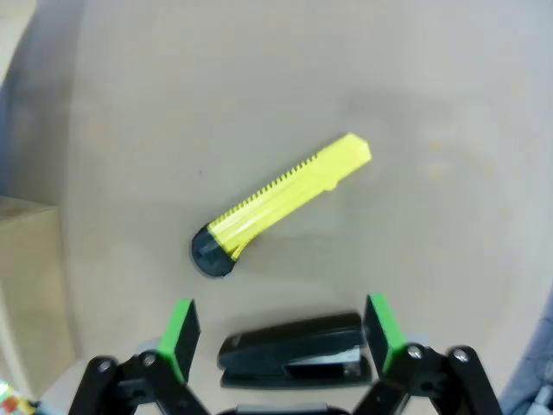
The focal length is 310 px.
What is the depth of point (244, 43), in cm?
19.8
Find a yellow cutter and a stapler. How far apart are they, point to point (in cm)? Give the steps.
Yellow cutter: pixel (219, 242), depth ≈ 21.4 cm
Stapler: pixel (312, 354), depth ≈ 21.2 cm
Difference across the image ≈ 10.5 cm
Depth difference = 21.4 − 21.2 = 0.2 cm
Straight-line distance = √(difference across the image² + depth difference²) = √(10.5² + 0.2²) = 10.5 cm
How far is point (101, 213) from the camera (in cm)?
23.6
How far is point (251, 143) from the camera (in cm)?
21.2
